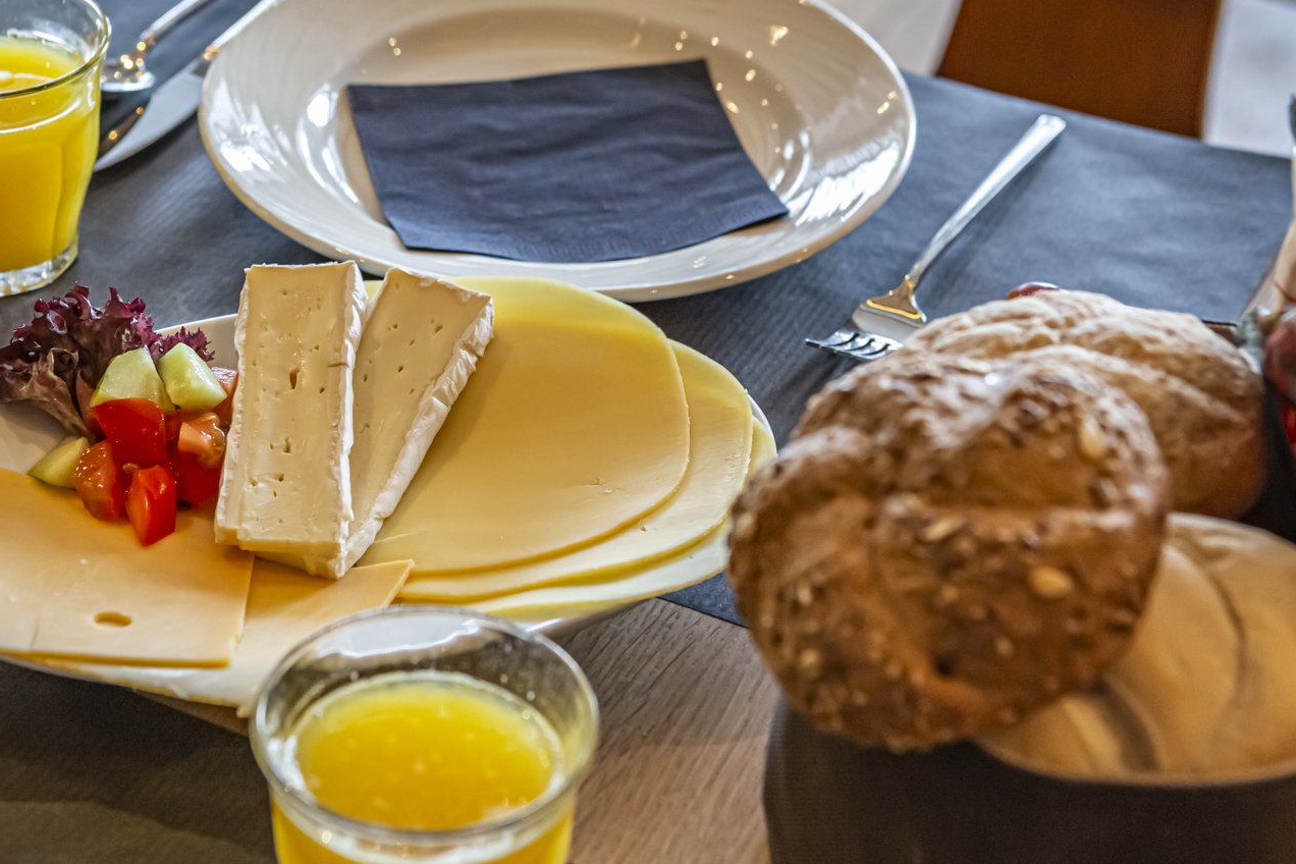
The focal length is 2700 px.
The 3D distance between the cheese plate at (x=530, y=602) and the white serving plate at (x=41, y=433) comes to 155 millimetres.
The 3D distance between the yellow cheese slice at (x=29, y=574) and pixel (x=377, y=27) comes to 349 millimetres.
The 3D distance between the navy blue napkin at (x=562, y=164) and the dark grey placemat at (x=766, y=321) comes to 112 millimetres.
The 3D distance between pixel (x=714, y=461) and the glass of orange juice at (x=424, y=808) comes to 169 millimetres.
